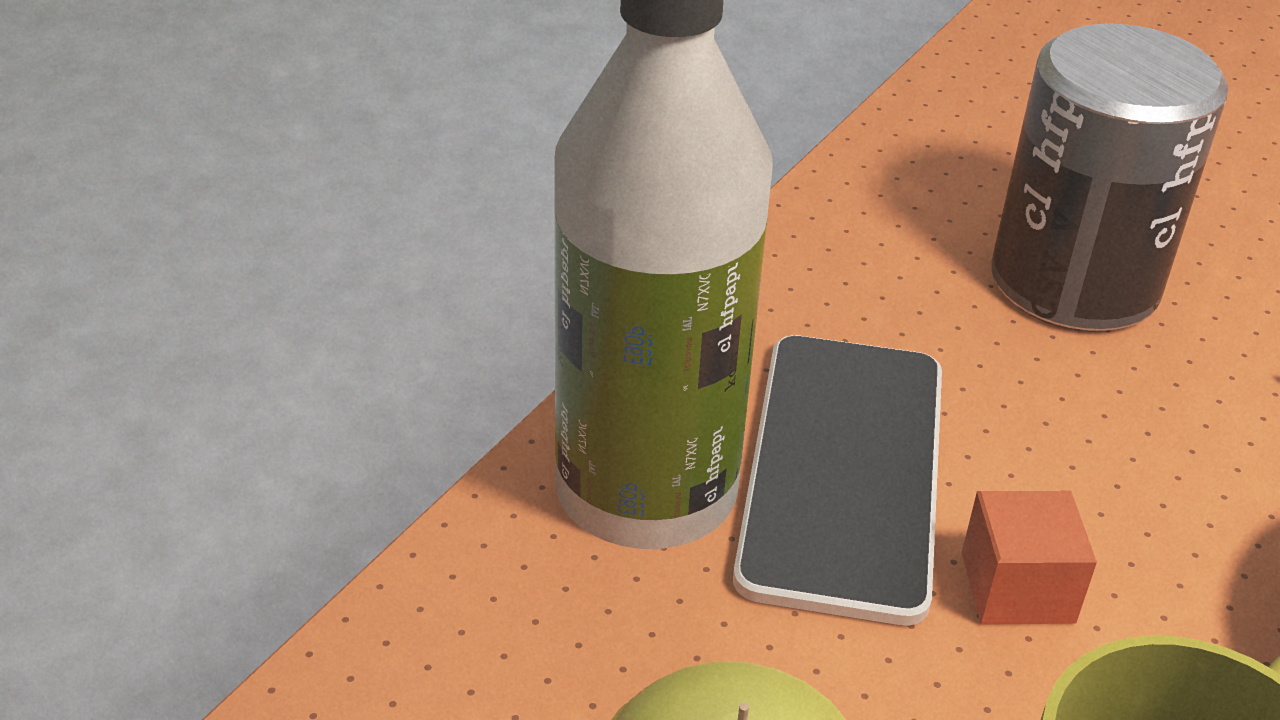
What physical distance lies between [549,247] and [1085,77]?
1.484 m

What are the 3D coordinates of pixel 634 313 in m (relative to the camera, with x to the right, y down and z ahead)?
(-0.002, -0.015, 0.476)

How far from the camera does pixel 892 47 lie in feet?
8.205

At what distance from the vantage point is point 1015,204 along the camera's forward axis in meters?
0.637

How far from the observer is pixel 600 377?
499mm

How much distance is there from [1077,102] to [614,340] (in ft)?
0.730

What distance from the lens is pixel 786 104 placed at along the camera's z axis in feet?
7.714

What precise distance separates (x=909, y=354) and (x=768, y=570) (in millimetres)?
135

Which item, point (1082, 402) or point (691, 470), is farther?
point (1082, 402)

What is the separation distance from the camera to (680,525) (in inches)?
21.23

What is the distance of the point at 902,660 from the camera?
510 mm

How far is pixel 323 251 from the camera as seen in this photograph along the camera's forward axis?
6.635ft

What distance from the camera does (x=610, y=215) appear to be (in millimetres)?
456

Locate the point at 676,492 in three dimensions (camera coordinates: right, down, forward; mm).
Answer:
(13, 46, 527)

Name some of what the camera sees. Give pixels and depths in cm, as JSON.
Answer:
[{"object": "can", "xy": [1105, 174], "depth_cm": 59.4}, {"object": "bottle", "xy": [657, 282], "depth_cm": 46.7}]

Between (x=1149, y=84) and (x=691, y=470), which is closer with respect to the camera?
(x=691, y=470)

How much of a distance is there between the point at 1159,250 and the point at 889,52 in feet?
6.336

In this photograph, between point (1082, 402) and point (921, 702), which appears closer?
point (921, 702)
